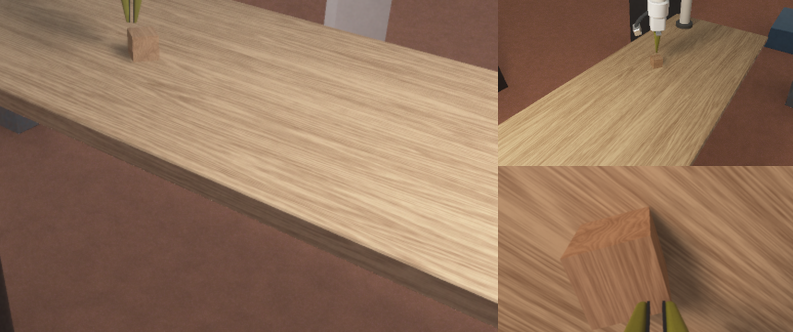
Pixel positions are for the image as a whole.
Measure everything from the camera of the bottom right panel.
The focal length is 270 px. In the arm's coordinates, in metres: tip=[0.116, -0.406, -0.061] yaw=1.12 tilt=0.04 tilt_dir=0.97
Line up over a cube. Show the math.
Cube: at (617, 267)
Spot straight below the gripper: (655, 285)
Error right in the image ~ -0.016 m
Error up in the image ~ 0.010 m
Image right, in the arm's axes = (cos(yaw), sin(yaw)) = (cos(1.12), sin(1.12)) = (0.436, 0.900)
Image up, in the arm's axes = (-sin(yaw), cos(yaw)) = (-0.900, 0.436)
Move = error right * image right + error up * image up = -0.016 * (0.436, 0.900) + 0.010 * (-0.900, 0.436) = (-0.016, -0.010) m
Goal = tip + move = (0.116, -0.406) + (-0.016, -0.010) = (0.100, -0.416) m
Distance to move = sqrt((-0.016)**2 + (-0.010)**2) = 0.019 m
Lined up before the move (within 0.02 m)? 0.019 < 0.02, so yes
